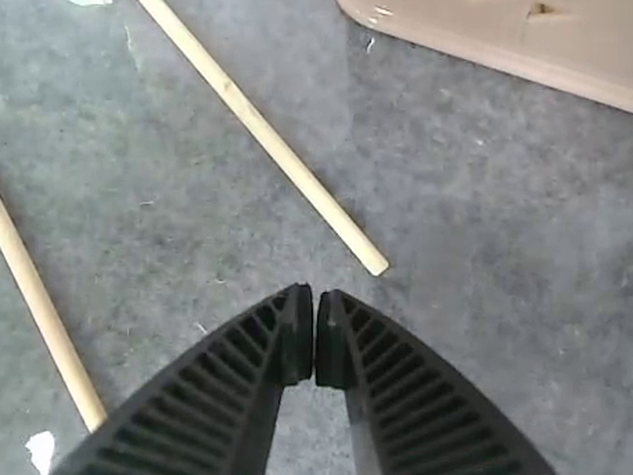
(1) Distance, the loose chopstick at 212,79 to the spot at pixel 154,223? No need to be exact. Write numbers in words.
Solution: Five centimetres.
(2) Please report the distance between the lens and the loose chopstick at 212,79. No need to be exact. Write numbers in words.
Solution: Nineteen centimetres.
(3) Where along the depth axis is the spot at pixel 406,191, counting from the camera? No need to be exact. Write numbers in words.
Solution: Eighteen centimetres.
